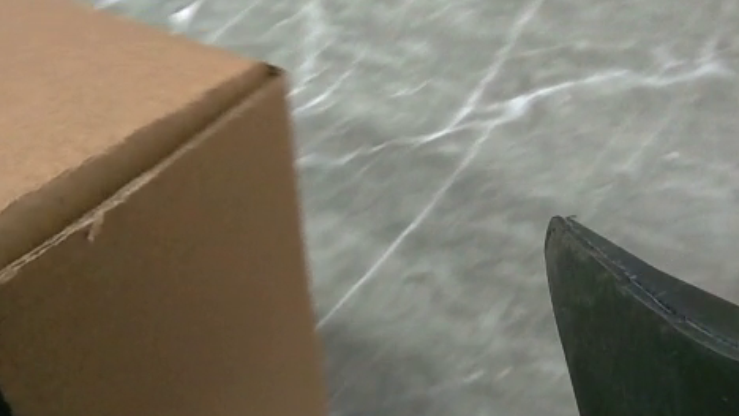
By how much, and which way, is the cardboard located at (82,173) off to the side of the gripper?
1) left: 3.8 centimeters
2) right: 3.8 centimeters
1)

